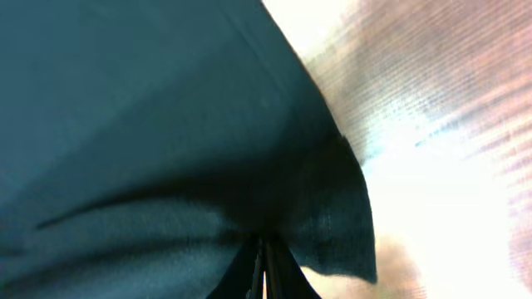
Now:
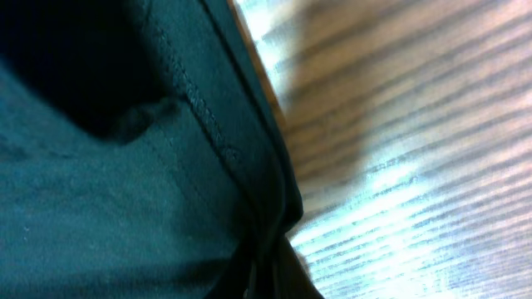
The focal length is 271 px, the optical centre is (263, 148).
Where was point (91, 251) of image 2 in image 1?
[146, 91]
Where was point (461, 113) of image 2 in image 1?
out of view
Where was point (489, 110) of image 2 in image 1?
out of view
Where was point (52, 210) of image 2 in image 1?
[121, 59]
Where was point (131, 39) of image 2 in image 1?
out of view
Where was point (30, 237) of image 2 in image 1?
[110, 85]
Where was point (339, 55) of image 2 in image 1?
out of view
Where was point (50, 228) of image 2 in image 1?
[120, 75]
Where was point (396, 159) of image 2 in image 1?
out of view
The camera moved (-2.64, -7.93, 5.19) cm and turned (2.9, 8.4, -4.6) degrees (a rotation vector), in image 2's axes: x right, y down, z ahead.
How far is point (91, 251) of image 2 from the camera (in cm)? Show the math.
Match in image 1: (146, 91)
Lens distortion: small
With the camera's turn undone = (146, 91) rotated by (-2.9, -8.4, 4.6) degrees = (102, 90)
Disparity in y = 90 - 251 = -161 px
Pixels from centre = 90 - 148 = -58 px
Depth = (focal length × move down - pixels from centre × move ahead) / disparity = (271 × (-7.93) - (-58) × 5.19) / (-161) = (-2149.03 - (-301.02)) / (-161) = -1848.01 / (-161) = 11.5 cm
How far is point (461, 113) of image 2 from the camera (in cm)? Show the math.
Match in image 1: out of view, so can't triangulate
Estimated depth ≈ 7.4 cm
